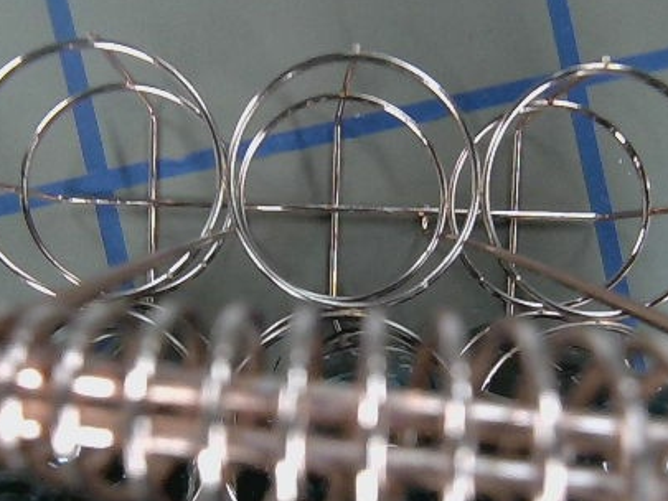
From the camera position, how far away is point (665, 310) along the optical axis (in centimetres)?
37.6

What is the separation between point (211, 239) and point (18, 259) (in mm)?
93

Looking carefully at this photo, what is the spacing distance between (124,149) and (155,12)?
0.218 ft

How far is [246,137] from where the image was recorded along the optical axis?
37.0 centimetres

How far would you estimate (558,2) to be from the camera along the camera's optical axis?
379 mm

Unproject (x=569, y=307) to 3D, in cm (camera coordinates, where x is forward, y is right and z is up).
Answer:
(36.3, 11.3, -2.7)

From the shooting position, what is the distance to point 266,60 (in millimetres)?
372

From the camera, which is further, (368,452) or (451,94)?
(451,94)

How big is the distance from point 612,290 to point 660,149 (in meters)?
0.074

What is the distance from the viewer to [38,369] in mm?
146

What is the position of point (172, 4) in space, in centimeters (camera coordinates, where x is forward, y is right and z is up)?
(37.1, -7.7, 11.7)

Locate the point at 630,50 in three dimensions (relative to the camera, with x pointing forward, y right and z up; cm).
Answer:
(38.0, 14.6, 9.8)

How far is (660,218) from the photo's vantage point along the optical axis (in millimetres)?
378

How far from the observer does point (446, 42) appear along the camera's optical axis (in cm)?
37.6

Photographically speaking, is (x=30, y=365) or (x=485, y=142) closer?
(x=30, y=365)

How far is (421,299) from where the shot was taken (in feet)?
1.212

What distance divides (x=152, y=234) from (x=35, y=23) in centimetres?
11.3

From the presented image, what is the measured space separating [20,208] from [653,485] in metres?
0.314

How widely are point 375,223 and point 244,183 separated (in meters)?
0.066

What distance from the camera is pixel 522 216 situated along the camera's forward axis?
371mm
